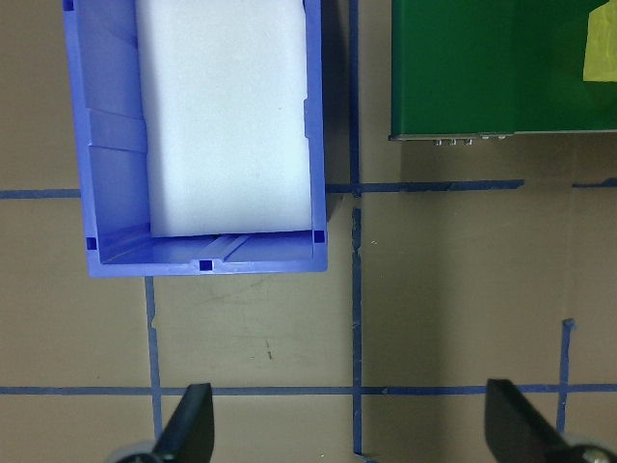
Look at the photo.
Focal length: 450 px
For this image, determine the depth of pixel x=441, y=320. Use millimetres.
510
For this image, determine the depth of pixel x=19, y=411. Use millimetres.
550
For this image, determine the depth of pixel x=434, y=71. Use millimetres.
407
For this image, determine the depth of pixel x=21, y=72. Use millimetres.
492
